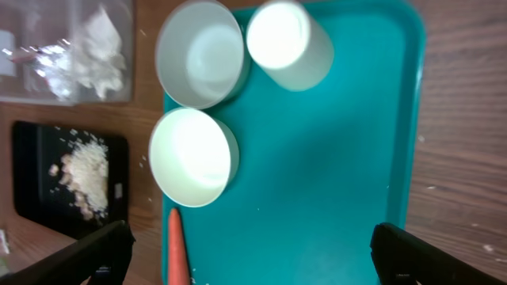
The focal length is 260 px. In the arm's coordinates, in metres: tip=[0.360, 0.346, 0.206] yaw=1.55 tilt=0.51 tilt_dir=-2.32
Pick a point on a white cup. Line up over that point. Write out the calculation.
White cup: at (289, 44)
Spot straight below the gripper: (324, 156)
Offset right in the image ~ -0.021 m
Offset up in the image ~ 0.104 m
Image right, in the arm's axes = (cos(yaw), sin(yaw)) = (cos(1.55), sin(1.55)) = (0.021, 1.000)
Image up, in the arm's axes = (-sin(yaw), cos(yaw)) = (-1.000, 0.021)
Move = offset right * image right + offset up * image up = -0.021 * (0.021, 1.000) + 0.104 * (-1.000, 0.021) = (-0.104, -0.019) m
Target = tip + move = (0.360, 0.346) + (-0.104, -0.019) = (0.256, 0.327) m
Distance to move = sqrt((-0.104)**2 + (-0.019)**2) = 0.106 m
Lined up to begin with (within 0.02 m)? 0.106 >= 0.02, so no
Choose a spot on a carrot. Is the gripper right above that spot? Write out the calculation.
Carrot: at (178, 265)
Spot straight below the gripper: (324, 156)
Offset right in the image ~ -0.192 m
Offset up in the image ~ -0.165 m
Image right, in the arm's axes = (cos(yaw), sin(yaw)) = (cos(1.55), sin(1.55)) = (0.021, 1.000)
Image up, in the arm's axes = (-sin(yaw), cos(yaw)) = (-1.000, 0.021)
Move = offset right * image right + offset up * image up = -0.192 * (0.021, 1.000) + (-0.165) * (-1.000, 0.021) = (0.161, -0.195) m
Target = tip + move = (0.360, 0.346) + (0.161, -0.195) = (0.521, 0.151) m
Distance to move = sqrt(0.161**2 + (-0.195)**2) = 0.253 m
Lined up (within 0.02 m)? 0.253 >= 0.02, so no
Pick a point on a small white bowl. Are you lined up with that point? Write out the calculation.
Small white bowl: at (194, 151)
Spot straight below the gripper: (324, 156)
Offset right in the image ~ -0.170 m
Offset up in the image ~ -0.004 m
Image right, in the arm's axes = (cos(yaw), sin(yaw)) = (cos(1.55), sin(1.55)) = (0.021, 1.000)
Image up, in the arm's axes = (-sin(yaw), cos(yaw)) = (-1.000, 0.021)
Move = offset right * image right + offset up * image up = -0.170 * (0.021, 1.000) + (-0.004) * (-1.000, 0.021) = (0.000, -0.170) m
Target = tip + move = (0.360, 0.346) + (0.000, -0.170) = (0.360, 0.176) m
Distance to move = sqrt(0.000**2 + (-0.170)**2) = 0.170 m
Lined up (within 0.02 m)? 0.170 >= 0.02, so no
